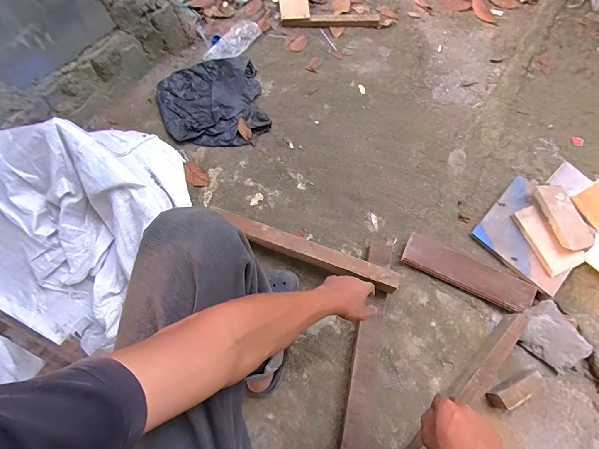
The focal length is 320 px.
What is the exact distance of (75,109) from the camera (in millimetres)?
938

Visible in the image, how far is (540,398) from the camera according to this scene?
28.93 inches

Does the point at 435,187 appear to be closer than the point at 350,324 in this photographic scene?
No

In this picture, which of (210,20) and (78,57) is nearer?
(78,57)

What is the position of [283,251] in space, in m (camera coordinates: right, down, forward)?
(-0.039, 0.068, 0.792)

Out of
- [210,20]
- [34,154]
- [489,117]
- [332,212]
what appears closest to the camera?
[34,154]

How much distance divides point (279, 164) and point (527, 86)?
88.7cm

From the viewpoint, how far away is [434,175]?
952mm

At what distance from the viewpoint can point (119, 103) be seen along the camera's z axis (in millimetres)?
1016

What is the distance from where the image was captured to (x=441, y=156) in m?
0.975

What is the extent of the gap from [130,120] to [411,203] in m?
0.924

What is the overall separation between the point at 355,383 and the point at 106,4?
1231mm

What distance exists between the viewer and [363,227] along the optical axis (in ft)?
2.917

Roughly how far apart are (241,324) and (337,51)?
3.668ft

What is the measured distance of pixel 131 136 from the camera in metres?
0.917

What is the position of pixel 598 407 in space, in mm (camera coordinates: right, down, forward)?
(696, 427, 739)

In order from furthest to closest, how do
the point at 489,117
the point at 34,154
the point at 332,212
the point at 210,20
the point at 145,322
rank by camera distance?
1. the point at 210,20
2. the point at 489,117
3. the point at 332,212
4. the point at 34,154
5. the point at 145,322

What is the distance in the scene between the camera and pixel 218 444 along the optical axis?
0.340 m

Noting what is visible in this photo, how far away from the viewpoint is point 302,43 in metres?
1.140

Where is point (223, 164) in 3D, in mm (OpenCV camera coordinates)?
(-228, -181, 955)

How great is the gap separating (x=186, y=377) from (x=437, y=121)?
3.400 ft

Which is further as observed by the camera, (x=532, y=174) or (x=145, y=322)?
(x=532, y=174)

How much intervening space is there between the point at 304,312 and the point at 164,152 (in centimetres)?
72.1
